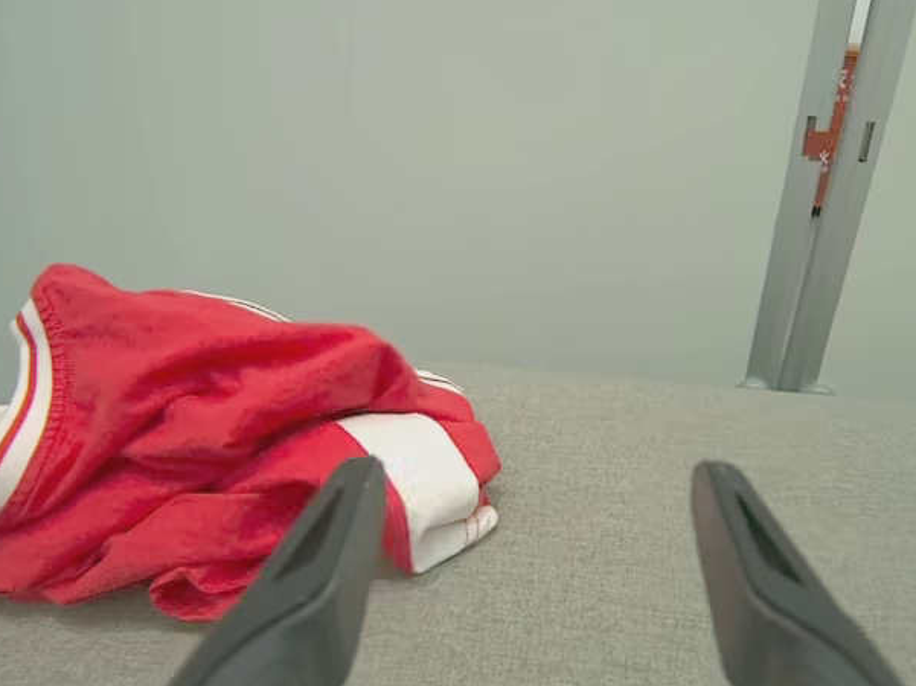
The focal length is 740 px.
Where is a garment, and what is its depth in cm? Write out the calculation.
Location: (150, 439)
Endpoints: (172, 616), (196, 293)
Apparent size = sqrt((196 - 172)^2 + (616 - 293)^2) = 324 px
True size: about 13.0 cm
Depth = focal length * true size / apparent size = 740 * 13.0 / 324 = 29.7 cm
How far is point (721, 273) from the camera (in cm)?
74.5
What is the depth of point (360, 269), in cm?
78.1
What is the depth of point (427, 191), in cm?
73.5
